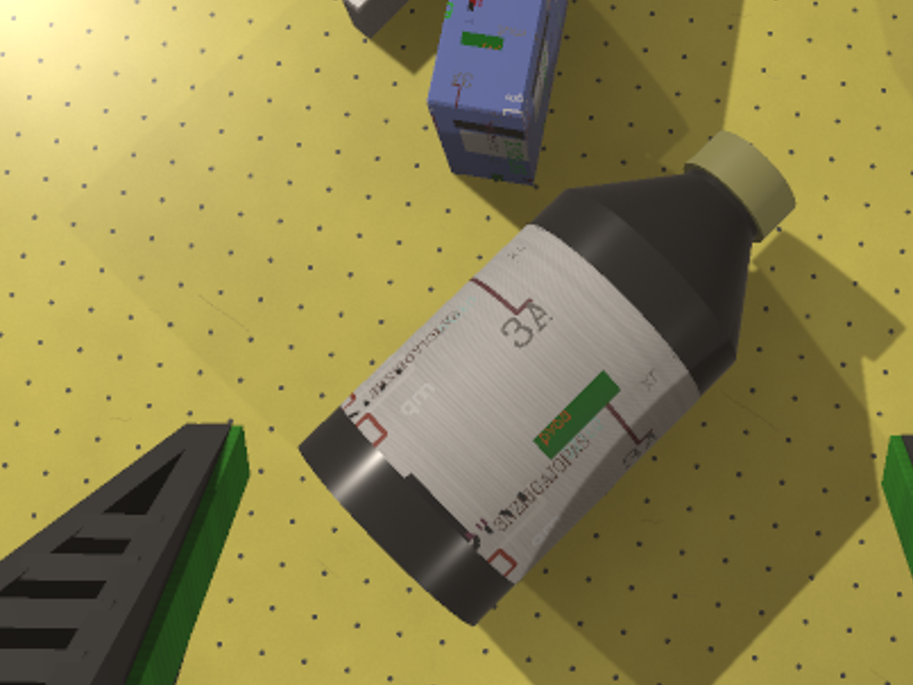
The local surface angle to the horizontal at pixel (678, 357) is 45°.
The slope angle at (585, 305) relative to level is 2°.
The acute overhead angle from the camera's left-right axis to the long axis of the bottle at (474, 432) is 44°.
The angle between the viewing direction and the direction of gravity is 13°.
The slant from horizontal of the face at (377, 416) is 36°.
